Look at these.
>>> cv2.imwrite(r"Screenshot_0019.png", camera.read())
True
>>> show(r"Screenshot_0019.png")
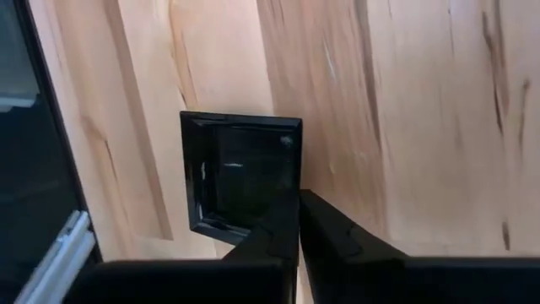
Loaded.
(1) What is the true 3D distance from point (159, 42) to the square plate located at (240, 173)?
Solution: Around 3.4 in.
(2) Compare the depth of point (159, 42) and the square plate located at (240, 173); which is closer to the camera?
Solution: The square plate located at (240, 173).
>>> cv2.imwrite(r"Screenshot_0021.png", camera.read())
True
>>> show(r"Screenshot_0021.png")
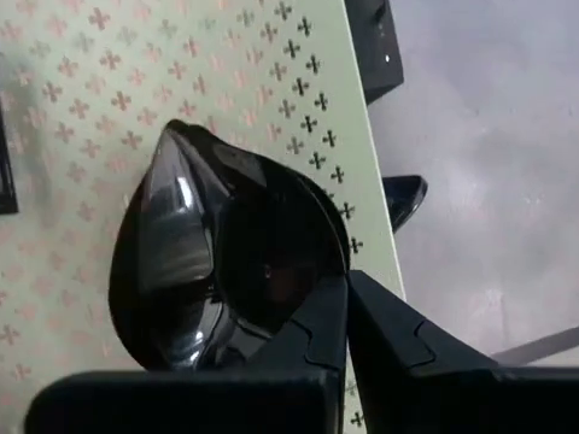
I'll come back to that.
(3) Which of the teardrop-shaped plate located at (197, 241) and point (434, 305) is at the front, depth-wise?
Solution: The teardrop-shaped plate located at (197, 241).
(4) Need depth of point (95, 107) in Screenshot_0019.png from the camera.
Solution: Around 7.4 in.
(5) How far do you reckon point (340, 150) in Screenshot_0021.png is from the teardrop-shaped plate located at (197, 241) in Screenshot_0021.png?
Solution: Around 2.9 in.
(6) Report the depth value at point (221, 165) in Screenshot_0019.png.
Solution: Around 5.1 in.
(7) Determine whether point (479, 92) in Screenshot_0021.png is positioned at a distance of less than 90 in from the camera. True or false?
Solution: True.
